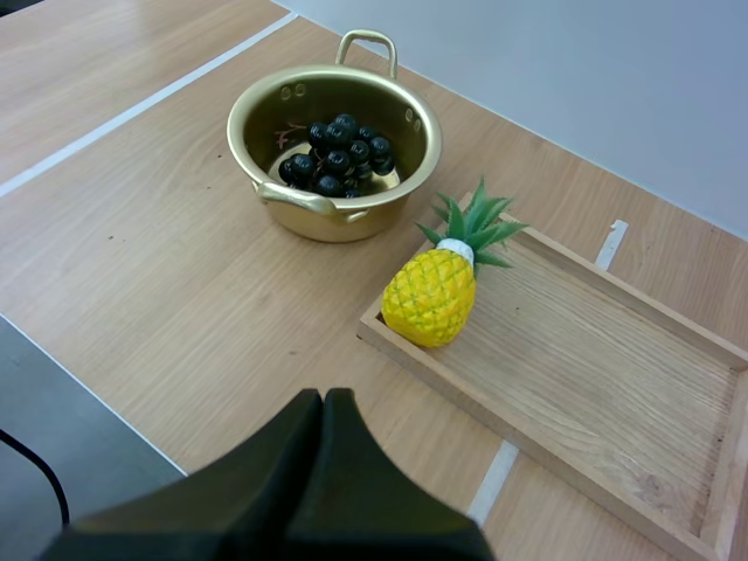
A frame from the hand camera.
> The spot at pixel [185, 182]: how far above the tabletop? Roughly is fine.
About 0 cm
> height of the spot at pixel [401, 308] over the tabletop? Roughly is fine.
About 6 cm
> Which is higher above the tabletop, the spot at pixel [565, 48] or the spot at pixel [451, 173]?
The spot at pixel [565, 48]
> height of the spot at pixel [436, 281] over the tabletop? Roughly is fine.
About 7 cm
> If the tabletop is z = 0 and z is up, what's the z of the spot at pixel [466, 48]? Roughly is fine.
About 5 cm
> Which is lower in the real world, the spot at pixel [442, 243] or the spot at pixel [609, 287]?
The spot at pixel [609, 287]
